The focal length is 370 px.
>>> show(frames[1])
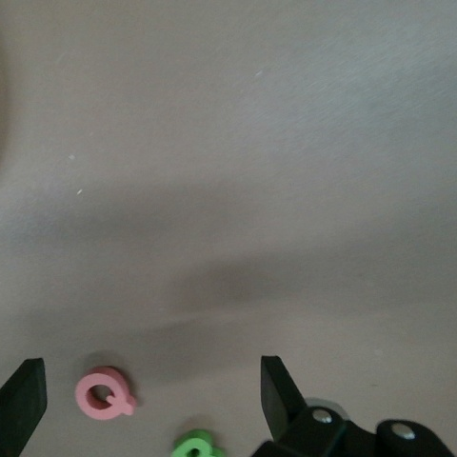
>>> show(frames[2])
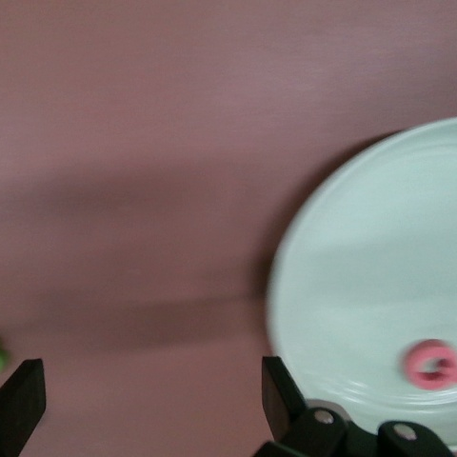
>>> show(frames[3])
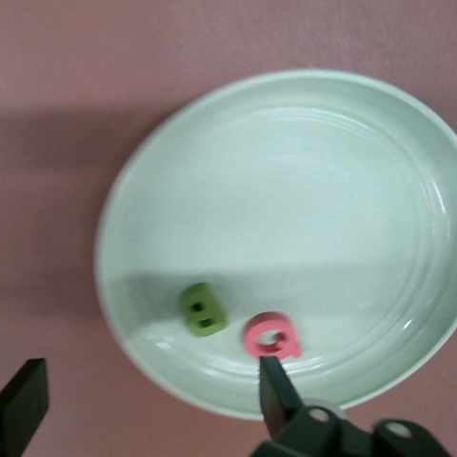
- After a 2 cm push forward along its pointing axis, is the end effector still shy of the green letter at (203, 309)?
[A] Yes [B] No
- [A] Yes
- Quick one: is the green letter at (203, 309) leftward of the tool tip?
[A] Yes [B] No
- [B] No
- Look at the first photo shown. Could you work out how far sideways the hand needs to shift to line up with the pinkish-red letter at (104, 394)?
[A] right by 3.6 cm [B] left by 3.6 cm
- [B] left by 3.6 cm
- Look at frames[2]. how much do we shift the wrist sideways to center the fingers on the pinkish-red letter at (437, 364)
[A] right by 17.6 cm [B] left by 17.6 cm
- [A] right by 17.6 cm
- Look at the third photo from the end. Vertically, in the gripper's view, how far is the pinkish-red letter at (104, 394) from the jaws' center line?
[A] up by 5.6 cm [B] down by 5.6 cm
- [B] down by 5.6 cm
